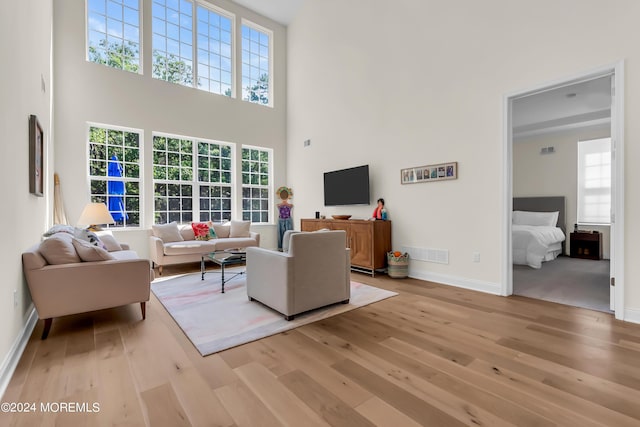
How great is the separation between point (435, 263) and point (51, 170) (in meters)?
5.71

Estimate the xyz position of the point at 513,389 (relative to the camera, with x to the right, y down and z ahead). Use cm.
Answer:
(108, 98, 166)

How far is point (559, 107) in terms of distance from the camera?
5234 mm

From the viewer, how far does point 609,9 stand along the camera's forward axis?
109 inches

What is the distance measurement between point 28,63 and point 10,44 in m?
0.74

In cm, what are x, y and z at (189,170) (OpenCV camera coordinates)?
(-263, -87, 600)

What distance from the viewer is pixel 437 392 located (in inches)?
64.6

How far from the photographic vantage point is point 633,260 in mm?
2668

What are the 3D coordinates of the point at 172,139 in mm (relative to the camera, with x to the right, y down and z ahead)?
(-2885, -1448, 5828)

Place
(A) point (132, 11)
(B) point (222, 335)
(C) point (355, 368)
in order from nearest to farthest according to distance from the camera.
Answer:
(C) point (355, 368) < (B) point (222, 335) < (A) point (132, 11)

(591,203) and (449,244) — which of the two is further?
(591,203)

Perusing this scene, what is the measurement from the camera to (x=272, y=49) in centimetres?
712

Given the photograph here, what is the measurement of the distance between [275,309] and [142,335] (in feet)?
3.70

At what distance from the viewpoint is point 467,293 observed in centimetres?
360

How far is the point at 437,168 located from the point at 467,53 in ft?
4.83

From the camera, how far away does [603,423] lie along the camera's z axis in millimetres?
1391

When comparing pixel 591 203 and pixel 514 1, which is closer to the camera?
pixel 514 1

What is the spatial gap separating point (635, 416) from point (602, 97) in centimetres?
528

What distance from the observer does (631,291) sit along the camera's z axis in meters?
2.67

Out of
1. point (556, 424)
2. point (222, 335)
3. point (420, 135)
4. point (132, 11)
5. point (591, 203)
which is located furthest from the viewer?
point (591, 203)

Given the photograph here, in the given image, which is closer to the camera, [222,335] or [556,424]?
[556,424]

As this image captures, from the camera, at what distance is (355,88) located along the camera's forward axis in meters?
5.35

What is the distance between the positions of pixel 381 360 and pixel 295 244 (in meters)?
1.21
